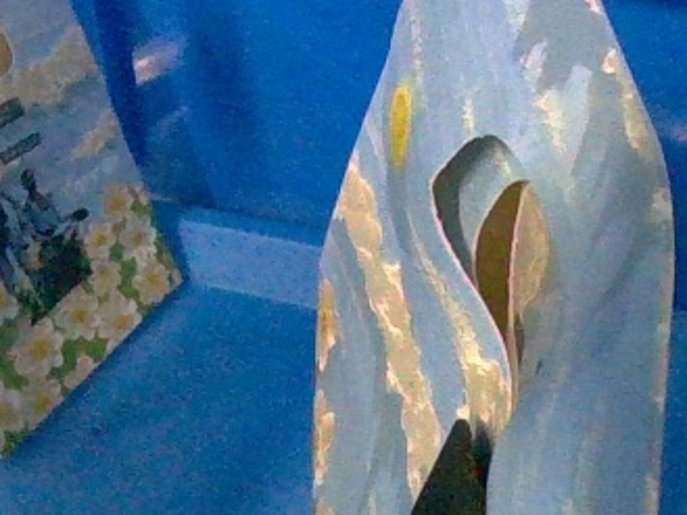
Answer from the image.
**depth check: the point at (x=410, y=86) beyond the flower gift bag located at (x=491, y=363)? True or false?**
True

**depth check: the point at (x=126, y=90) beyond the point at (x=498, y=336)? True or false?**
True

**depth check: the point at (x=147, y=309) beyond the point at (x=445, y=149)? True or false?**
True

**Let me know the depth of the point at (x=214, y=342).**
36.9 cm

